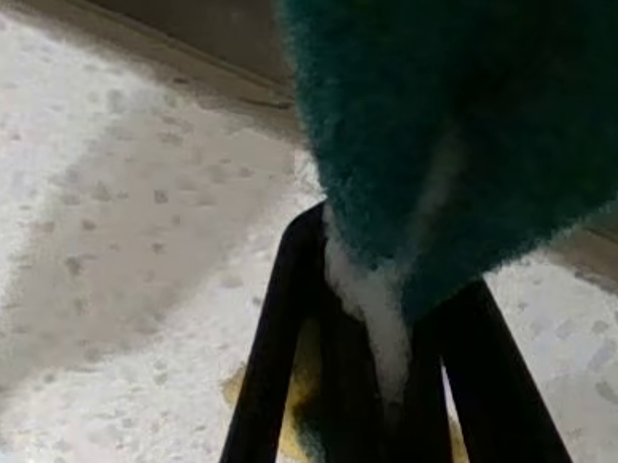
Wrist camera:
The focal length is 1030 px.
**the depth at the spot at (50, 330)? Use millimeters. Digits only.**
218

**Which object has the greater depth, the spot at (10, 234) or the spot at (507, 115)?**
spot at (10, 234)

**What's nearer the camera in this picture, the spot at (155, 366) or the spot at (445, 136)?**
spot at (445, 136)

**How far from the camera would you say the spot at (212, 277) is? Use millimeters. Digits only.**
199

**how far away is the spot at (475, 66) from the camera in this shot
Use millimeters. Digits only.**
94

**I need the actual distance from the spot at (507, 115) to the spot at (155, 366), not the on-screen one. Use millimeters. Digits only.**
131

